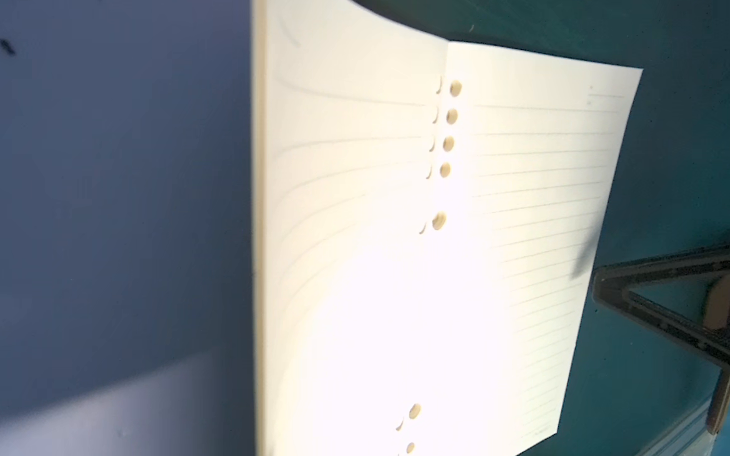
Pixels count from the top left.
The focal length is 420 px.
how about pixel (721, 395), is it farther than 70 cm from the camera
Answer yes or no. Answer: no
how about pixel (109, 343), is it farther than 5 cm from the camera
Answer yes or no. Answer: yes
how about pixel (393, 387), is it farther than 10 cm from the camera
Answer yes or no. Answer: yes
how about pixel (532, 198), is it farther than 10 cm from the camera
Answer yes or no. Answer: yes
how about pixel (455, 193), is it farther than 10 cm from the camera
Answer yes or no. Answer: yes
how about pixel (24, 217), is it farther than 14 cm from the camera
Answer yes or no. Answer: no
